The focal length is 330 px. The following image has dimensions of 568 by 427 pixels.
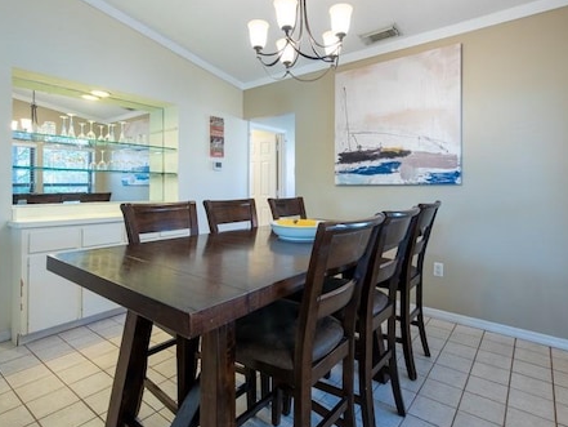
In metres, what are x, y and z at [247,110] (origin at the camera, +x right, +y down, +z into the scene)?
(-0.47, -1.34, 4.19)

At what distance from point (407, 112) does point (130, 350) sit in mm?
2716

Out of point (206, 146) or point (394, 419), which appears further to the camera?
point (206, 146)

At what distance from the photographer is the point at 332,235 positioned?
38.9 inches

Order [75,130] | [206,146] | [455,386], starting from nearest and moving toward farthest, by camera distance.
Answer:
[455,386] < [75,130] < [206,146]

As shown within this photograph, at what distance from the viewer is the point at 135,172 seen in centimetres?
346

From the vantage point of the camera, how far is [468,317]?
110 inches

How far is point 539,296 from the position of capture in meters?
2.50

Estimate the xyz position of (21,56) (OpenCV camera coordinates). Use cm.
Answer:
(-198, -119, 237)

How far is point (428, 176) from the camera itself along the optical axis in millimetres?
2853

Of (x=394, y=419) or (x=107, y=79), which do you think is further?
(x=107, y=79)

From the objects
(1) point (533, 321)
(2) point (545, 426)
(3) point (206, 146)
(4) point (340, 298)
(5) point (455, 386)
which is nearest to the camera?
(4) point (340, 298)

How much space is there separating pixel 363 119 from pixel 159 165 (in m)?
2.25

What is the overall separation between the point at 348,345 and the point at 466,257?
6.27 feet

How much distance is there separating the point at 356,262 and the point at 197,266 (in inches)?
22.9

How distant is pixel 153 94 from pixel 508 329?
12.2ft

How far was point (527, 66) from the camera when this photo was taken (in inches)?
95.5

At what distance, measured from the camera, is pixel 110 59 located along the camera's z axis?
290 cm

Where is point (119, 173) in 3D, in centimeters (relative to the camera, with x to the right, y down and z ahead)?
(-167, -41, 329)

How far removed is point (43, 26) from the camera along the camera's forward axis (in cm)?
246

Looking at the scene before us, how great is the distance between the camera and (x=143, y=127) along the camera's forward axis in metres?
3.62

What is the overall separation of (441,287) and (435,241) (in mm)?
387

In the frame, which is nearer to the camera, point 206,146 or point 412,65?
point 412,65
